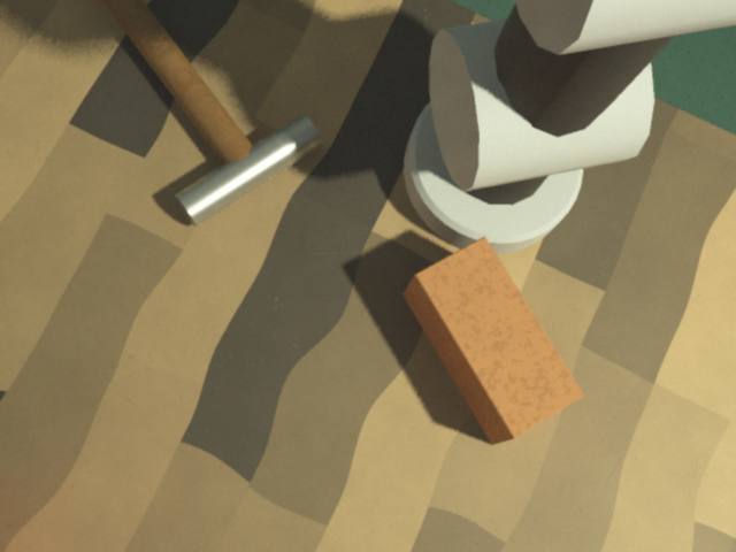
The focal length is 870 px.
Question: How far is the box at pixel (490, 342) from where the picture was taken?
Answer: The distance from the camera to the box at pixel (490, 342) is 566 mm.

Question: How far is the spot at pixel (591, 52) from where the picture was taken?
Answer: The distance from the camera to the spot at pixel (591, 52) is 403 mm.

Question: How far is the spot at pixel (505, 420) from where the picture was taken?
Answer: The distance from the camera to the spot at pixel (505, 420) is 554 mm.

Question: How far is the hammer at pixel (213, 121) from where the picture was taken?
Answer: The distance from the camera to the hammer at pixel (213, 121) is 624 mm.

